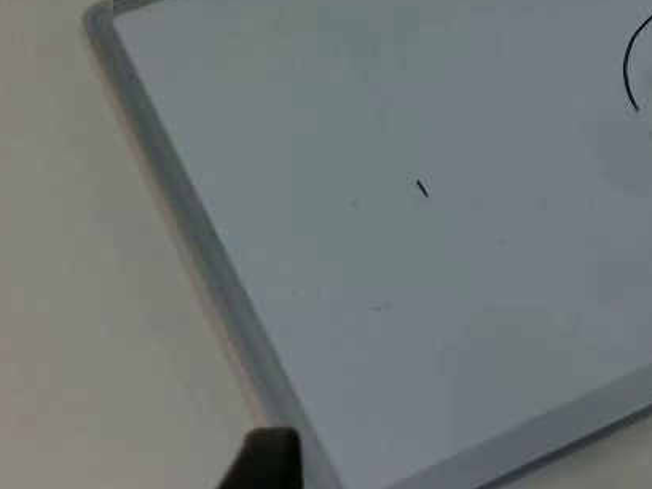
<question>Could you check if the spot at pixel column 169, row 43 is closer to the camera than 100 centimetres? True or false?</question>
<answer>True</answer>
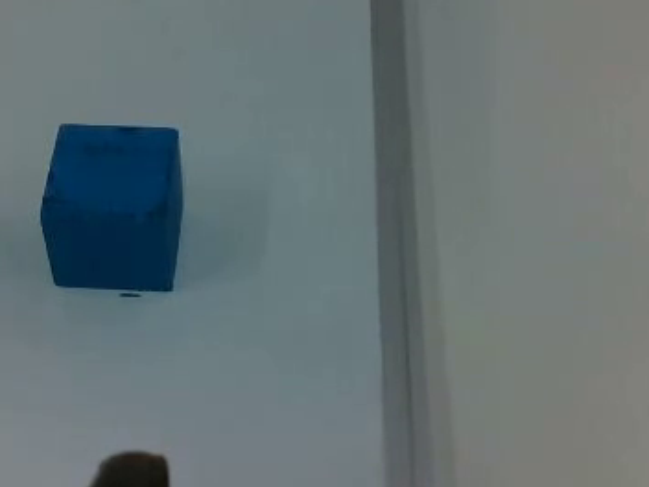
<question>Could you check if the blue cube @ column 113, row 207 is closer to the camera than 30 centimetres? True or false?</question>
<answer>False</answer>
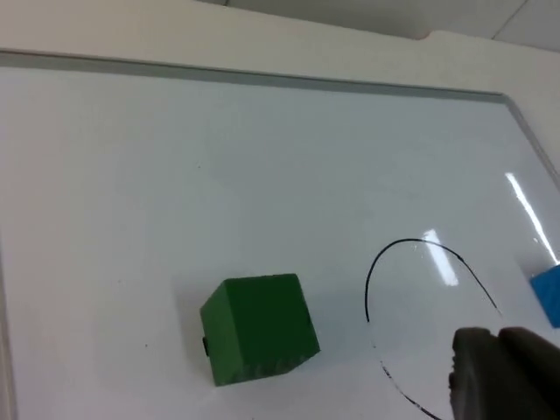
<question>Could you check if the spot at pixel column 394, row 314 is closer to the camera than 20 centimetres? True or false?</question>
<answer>False</answer>
